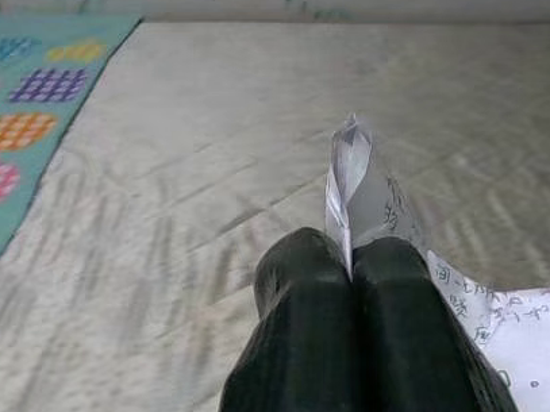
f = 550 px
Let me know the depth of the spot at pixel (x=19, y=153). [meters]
approximately 0.860 m
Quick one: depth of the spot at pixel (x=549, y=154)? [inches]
approximately 33.4 in
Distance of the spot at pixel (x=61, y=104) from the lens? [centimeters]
approximately 98.7 cm
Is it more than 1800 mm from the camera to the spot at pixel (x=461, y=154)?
no
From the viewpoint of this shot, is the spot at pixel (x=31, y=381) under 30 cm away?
no
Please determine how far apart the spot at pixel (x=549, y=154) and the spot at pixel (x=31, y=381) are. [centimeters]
approximately 78.2 cm
